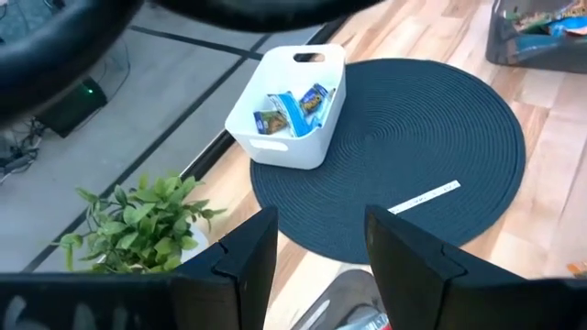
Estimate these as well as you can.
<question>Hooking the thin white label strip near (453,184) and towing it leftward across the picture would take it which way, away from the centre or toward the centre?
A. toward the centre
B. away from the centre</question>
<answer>A. toward the centre</answer>
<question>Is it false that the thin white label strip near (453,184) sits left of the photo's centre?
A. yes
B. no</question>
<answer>A. yes</answer>
